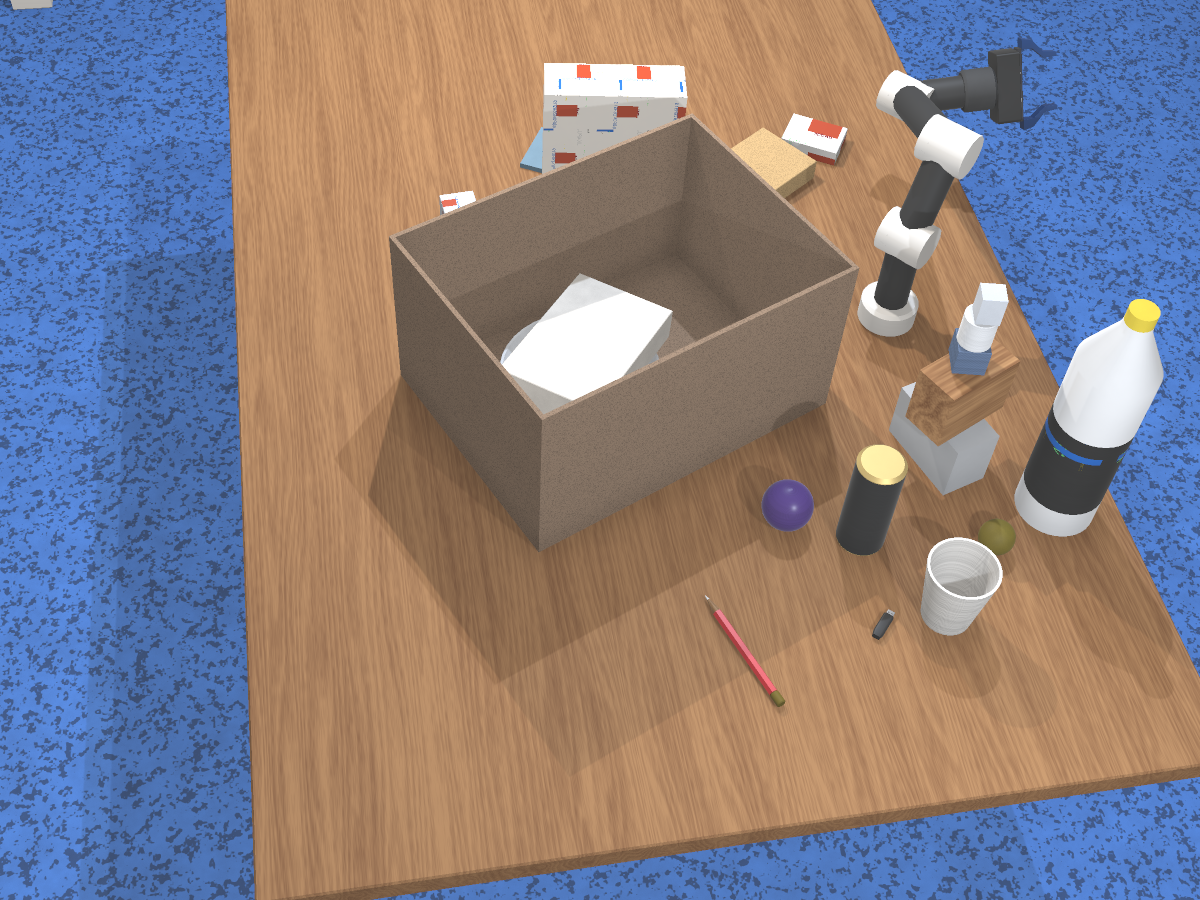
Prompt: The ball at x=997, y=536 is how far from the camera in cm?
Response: 160

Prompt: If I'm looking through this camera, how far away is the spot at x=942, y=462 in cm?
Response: 166

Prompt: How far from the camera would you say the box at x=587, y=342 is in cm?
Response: 168

